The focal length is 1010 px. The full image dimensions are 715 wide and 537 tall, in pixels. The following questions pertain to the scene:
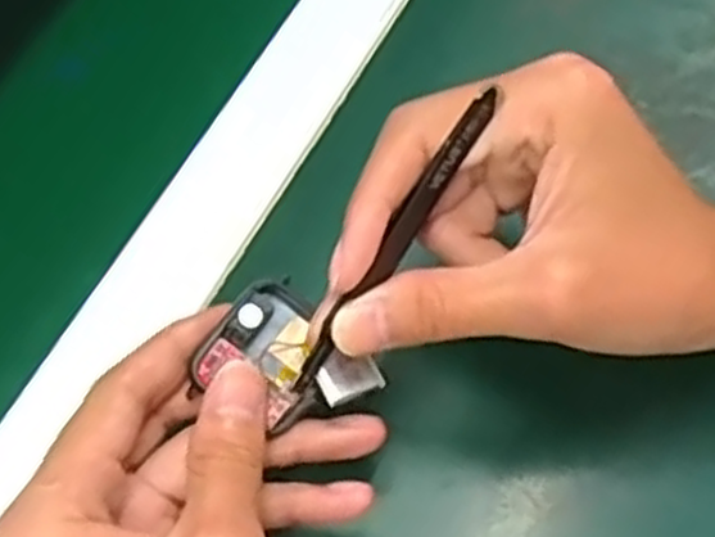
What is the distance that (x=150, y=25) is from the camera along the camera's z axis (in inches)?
17.40

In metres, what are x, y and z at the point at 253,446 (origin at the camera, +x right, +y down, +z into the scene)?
(-0.031, 0.052, 0.294)

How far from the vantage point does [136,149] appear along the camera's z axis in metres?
0.42

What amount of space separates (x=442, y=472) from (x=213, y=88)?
0.20 m

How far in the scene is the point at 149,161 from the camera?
1.391ft

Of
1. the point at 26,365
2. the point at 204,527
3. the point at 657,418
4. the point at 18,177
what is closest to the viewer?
the point at 204,527

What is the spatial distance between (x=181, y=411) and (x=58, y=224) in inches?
5.24

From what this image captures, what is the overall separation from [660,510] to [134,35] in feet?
0.95

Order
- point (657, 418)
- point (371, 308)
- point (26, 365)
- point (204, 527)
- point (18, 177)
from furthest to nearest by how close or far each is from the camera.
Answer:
1. point (18, 177)
2. point (26, 365)
3. point (657, 418)
4. point (371, 308)
5. point (204, 527)

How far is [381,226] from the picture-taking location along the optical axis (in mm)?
285

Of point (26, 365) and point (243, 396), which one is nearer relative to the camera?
point (243, 396)

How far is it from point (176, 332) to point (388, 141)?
0.09 meters

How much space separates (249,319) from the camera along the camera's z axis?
316 mm

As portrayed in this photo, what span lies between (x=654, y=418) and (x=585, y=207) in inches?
3.75

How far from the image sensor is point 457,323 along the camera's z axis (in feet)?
0.94

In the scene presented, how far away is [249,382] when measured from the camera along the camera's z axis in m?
0.30

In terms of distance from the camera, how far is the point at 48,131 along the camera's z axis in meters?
0.43

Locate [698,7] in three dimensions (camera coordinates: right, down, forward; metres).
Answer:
(0.142, -0.108, 0.424)

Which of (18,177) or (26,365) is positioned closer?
(26,365)

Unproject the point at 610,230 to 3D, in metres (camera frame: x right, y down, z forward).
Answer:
(0.069, -0.010, 0.278)

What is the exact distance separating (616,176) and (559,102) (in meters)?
0.03

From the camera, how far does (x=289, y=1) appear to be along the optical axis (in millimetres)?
449

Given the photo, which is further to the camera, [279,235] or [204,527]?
[279,235]
